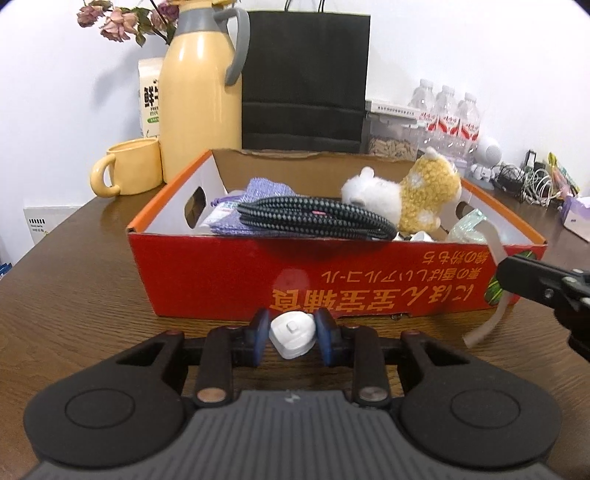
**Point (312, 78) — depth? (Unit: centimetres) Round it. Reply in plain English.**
Seen from the camera, point (312, 78) lies at a depth of 45 centimetres.

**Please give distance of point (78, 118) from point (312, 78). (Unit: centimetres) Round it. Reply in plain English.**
distance from point (78, 118) to point (312, 78) is roughly 69 centimetres

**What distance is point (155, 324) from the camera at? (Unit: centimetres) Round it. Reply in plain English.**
The z-distance from the camera to point (155, 324) is 18 centimetres.

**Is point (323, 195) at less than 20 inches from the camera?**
Yes.

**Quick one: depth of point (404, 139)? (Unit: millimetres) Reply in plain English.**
The camera is separated from point (404, 139) by 481 millimetres.

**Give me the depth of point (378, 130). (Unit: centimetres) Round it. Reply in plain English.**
Point (378, 130) lies at roughly 48 centimetres from the camera.

